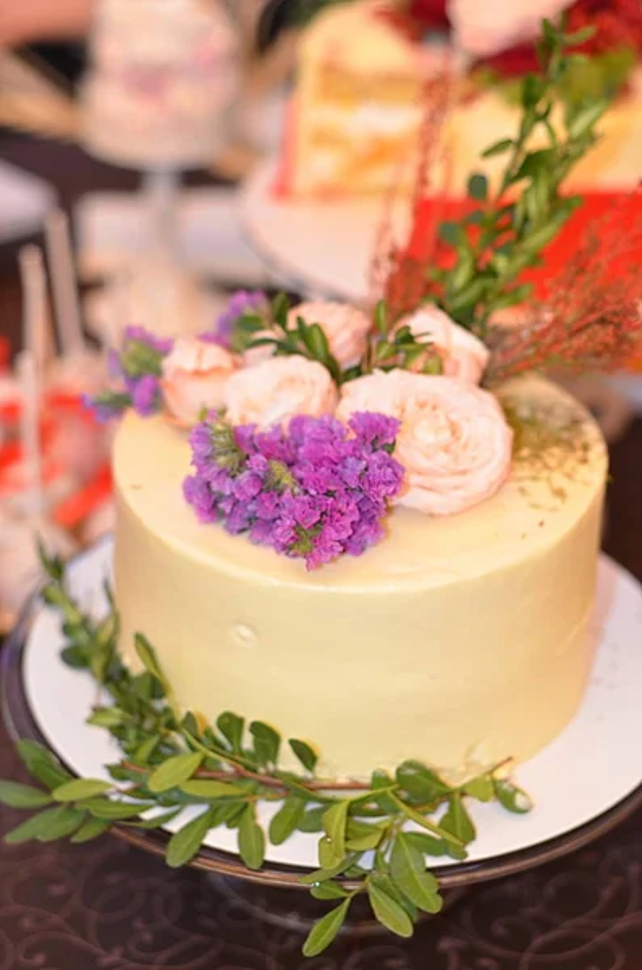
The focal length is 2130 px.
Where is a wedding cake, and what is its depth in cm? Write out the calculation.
Location: (361, 542)
Endpoints: (118, 440), (589, 644)
Size in pixels = sqrt((589 - 118)^2 + (644 - 440)^2) = 513 px
Physical size: about 20.2 cm
Depth = focal length * physical size / size in pixels = 2130 * 20.2 / 513 = 83.9 cm
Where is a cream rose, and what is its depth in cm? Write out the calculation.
Location: (439, 437)
Endpoints: (371, 374), (497, 489)
Size in pixels = sqrt((497 - 371)^2 + (489 - 374)^2) = 171 px
Physical size: about 6.6 cm
Depth = focal length * physical size / size in pixels = 2130 * 6.6 / 171 = 82.2 cm
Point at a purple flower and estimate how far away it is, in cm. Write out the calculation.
Location: (298, 484)
Endpoints: (188, 479), (400, 487)
Size in pixels = sqrt((400 - 188)^2 + (487 - 479)^2) = 212 px
Physical size: about 8.0 cm
Depth = focal length * physical size / size in pixels = 2130 * 8.0 / 212 = 80.4 cm
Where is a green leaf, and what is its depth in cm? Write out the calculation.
Location: (414, 875)
Endpoints: (395, 839), (434, 912)
Size in pixels = sqrt((434 - 395)^2 + (912 - 839)^2) = 83 px
Physical size: about 3.1 cm
Depth = focal length * physical size / size in pixels = 2130 * 3.1 / 83 = 79.6 cm
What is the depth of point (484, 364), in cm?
88.6
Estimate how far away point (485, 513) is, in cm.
85.0
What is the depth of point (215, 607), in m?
0.83
